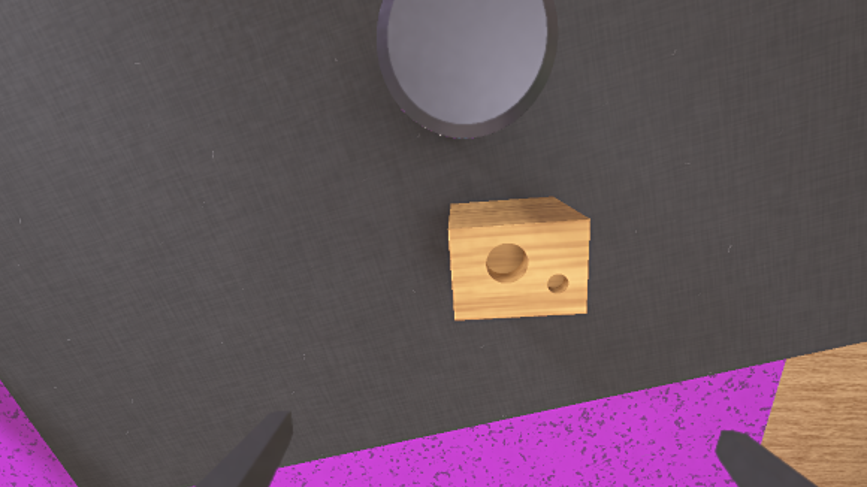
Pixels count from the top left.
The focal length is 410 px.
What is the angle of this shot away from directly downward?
14 degrees.
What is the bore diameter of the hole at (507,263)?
20 millimetres.
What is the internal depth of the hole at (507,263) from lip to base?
15 millimetres.
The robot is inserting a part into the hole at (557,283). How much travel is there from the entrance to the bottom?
9 millimetres.
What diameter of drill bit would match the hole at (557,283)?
10 millimetres.
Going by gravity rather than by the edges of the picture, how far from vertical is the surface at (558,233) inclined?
90 degrees.
